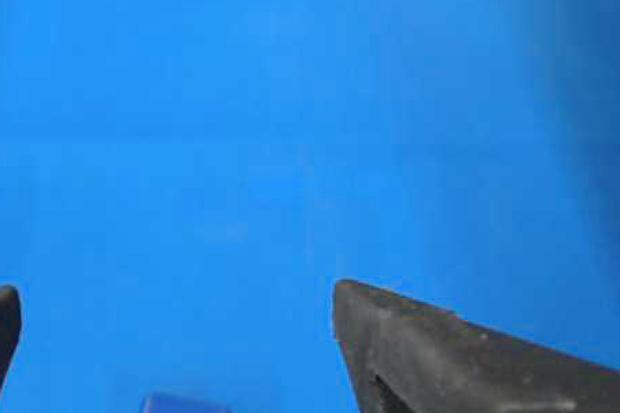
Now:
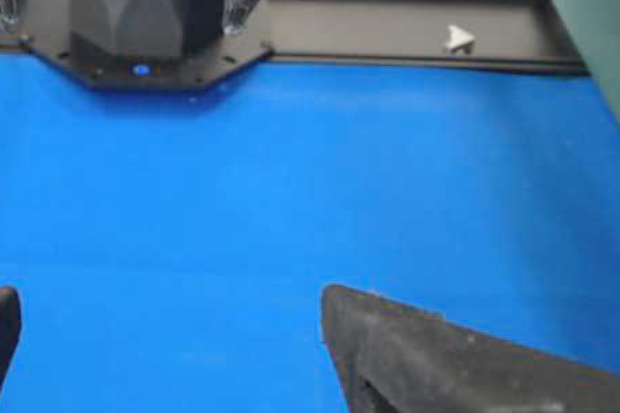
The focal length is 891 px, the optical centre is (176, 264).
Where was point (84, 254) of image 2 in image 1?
[92, 129]
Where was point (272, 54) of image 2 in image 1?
out of view
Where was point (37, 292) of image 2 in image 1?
[47, 175]
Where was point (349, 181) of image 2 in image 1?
[369, 28]
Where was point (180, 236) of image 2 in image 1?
[191, 102]
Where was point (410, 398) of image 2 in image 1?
on the gripper
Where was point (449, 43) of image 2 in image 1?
out of view
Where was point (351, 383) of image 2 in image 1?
on the gripper
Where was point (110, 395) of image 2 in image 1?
[127, 281]
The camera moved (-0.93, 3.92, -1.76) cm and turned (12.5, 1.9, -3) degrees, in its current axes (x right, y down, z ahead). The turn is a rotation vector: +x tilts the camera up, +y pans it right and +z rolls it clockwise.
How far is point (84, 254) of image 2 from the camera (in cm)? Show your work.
Match in image 1: (92, 129)
Lens distortion: small
Without the rotation = (92, 129) rotated by (-12.5, -1.9, 3) degrees = (65, 319)
Shift in y = 319 - 254 = 65 px
Pixels from centre = 319 - 264 = 55 px
Depth = (focal length · move down - pixels from centre · move ahead) / shift = (891 · 3.92 - 55 · (-1.76)) / 65 = (3492.72 - (-96.8)) / 65 = 3589.52 / 65 = 55.2 cm
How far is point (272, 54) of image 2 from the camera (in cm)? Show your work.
Match in image 1: out of view, so can't triangulate
Depth by eye ≈ 69.9 cm
